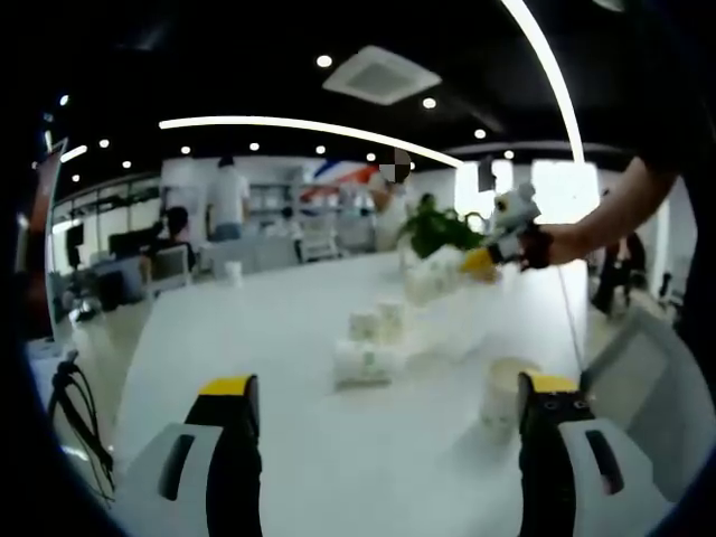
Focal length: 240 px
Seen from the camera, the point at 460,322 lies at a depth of 0.54 m.
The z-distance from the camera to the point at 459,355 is 0.41 m.
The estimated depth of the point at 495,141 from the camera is 4.09 m.
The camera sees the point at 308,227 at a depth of 2.88 m.
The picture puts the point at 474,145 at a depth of 4.46 m.
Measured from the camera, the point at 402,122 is 3.96 m away.
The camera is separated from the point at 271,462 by 0.18 m.
